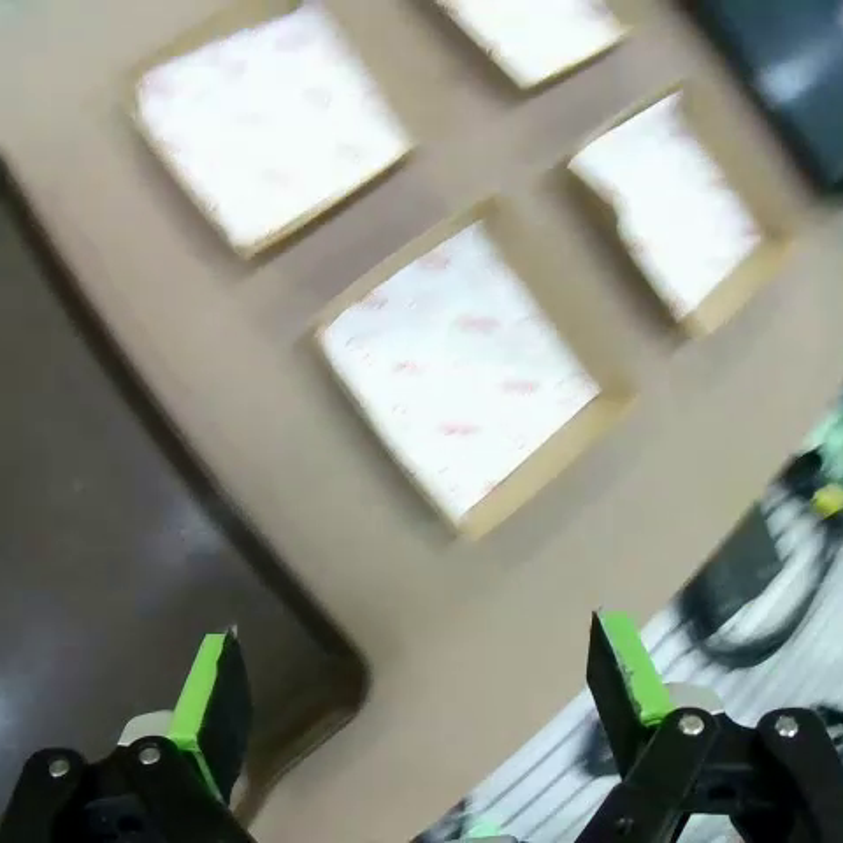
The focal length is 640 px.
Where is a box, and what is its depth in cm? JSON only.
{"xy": [476, 360], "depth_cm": 36.6}
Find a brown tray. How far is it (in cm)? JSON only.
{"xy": [67, 554], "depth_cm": 29.7}
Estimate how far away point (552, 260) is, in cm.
36.7
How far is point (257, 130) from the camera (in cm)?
33.3
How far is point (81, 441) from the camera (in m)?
0.303
